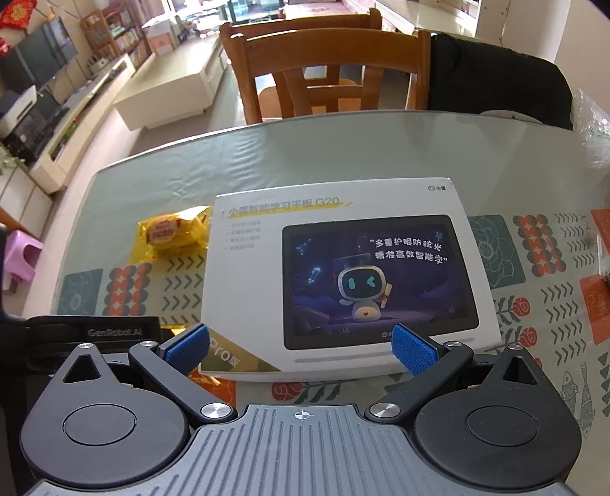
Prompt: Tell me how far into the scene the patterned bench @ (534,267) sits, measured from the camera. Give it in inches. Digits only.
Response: 10.9

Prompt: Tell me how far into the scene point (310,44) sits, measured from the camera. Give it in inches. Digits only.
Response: 17.5

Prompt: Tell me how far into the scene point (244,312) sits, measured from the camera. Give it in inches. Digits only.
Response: 8.7

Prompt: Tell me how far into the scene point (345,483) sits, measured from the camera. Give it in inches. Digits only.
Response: 1.5

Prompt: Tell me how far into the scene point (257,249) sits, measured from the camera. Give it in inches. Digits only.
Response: 9.7

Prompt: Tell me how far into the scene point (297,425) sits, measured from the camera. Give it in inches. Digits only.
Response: 2.1

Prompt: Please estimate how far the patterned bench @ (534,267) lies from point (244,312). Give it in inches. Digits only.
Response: 13.8

